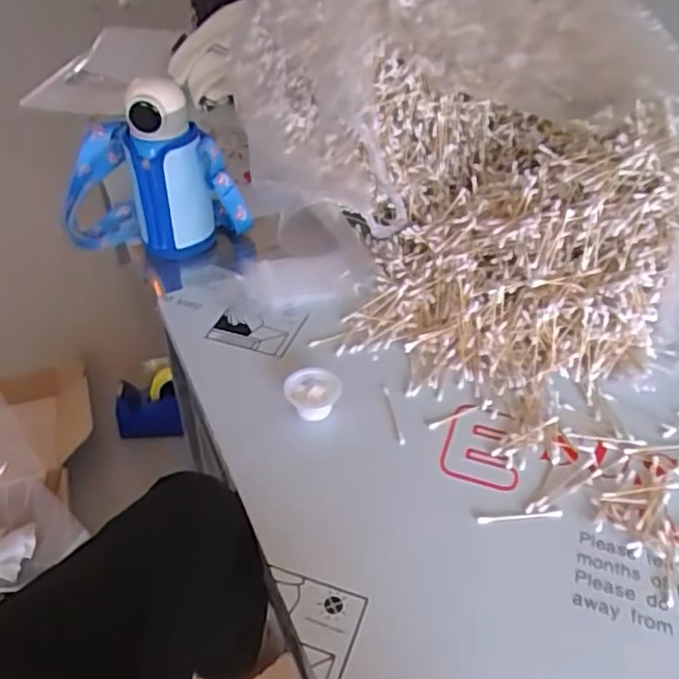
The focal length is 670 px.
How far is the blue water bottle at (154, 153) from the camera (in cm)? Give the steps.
Opposite edges: (63, 217), (252, 217)
Physical size ≈ 23.5 cm
Size in pixels = 252 − 63 = 189 px
Depth = focal length × physical size / size in pixels = 670 × 23.5 / 189 = 83.3 cm
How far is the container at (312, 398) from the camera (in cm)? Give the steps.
Opposite edges: (283, 391), (341, 391)
Physical size ≈ 5.7 cm
Size in pixels = 341 − 283 = 58 px
Depth = focal length × physical size / size in pixels = 670 × 5.7 / 58 = 65.8 cm
